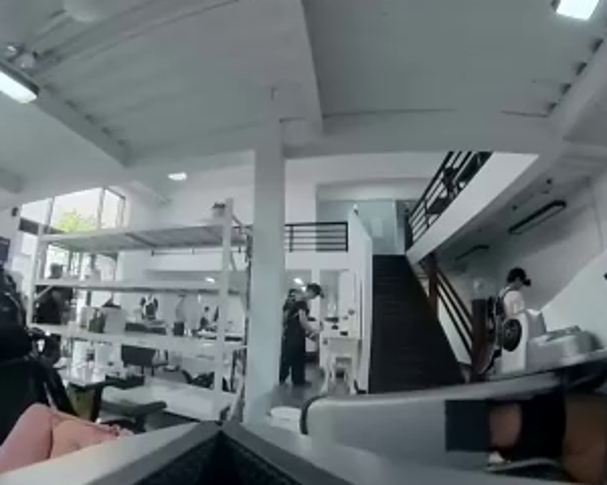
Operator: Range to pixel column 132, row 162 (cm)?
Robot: Depth: 278.9 centimetres.
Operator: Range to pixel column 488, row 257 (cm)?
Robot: Depth: 595.7 centimetres.
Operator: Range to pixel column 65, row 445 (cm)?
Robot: Depth: 60.1 centimetres.
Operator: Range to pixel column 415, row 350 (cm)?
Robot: Depth: 464.3 centimetres.
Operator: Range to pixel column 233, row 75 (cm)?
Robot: Depth: 207.0 centimetres.
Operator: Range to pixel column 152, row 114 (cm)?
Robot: Depth: 233.8 centimetres.
